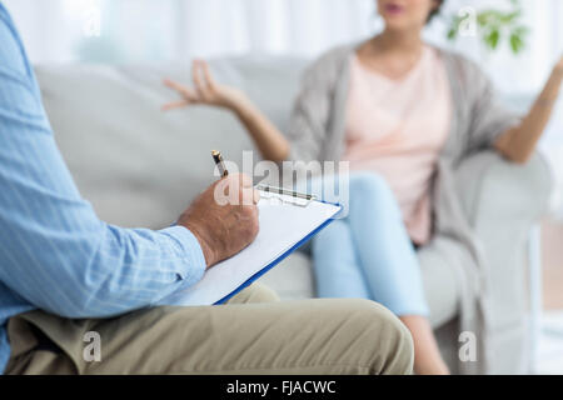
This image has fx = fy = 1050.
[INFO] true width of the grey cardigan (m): 0.56
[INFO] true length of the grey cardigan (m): 0.93
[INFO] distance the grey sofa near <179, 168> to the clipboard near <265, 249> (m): 1.23
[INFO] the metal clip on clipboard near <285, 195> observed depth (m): 1.55
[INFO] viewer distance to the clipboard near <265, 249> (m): 1.50
